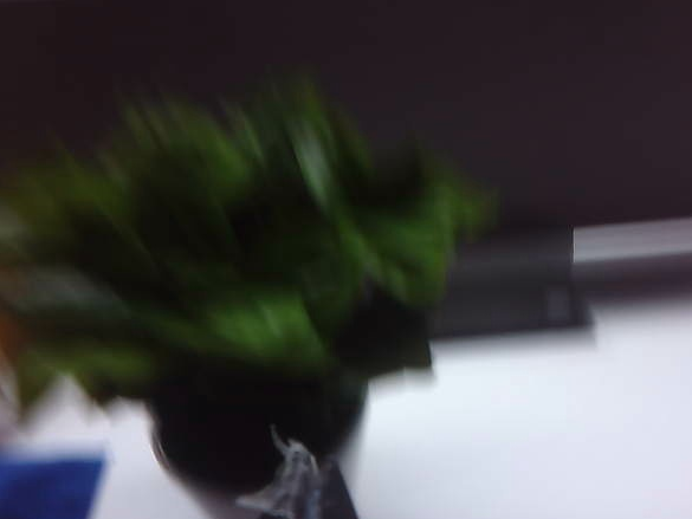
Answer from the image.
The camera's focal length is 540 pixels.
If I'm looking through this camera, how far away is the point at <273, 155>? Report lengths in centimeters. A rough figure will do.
30 cm

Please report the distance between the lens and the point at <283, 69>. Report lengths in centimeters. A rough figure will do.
52 cm

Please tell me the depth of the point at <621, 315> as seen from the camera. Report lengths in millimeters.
601 mm

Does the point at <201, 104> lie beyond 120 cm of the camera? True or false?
false

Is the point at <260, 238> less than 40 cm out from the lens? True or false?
true

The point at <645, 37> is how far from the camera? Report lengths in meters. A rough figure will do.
0.52 m

